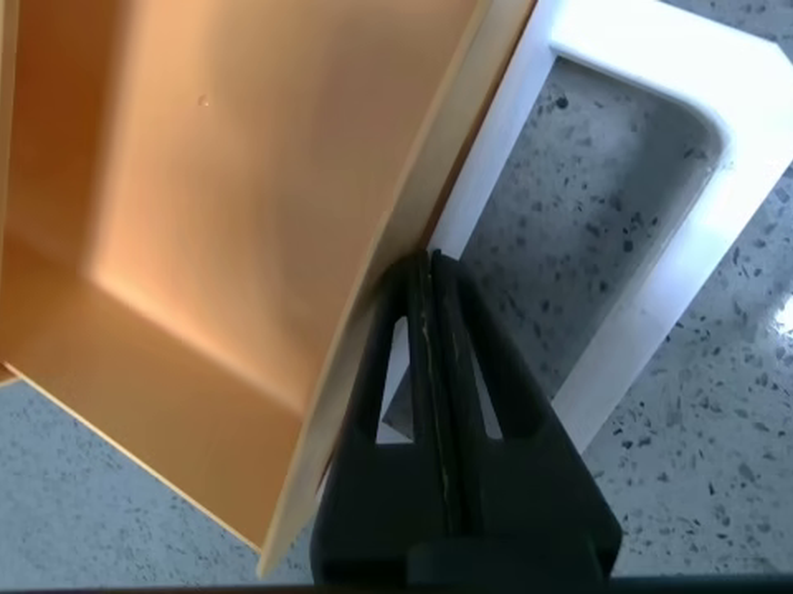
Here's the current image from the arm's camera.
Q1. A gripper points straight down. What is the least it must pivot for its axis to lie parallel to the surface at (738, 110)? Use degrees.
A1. 81

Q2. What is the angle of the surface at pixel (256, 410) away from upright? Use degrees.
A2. 9

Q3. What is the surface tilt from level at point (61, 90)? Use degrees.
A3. 32

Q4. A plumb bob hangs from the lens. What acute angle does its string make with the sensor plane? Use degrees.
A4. 62

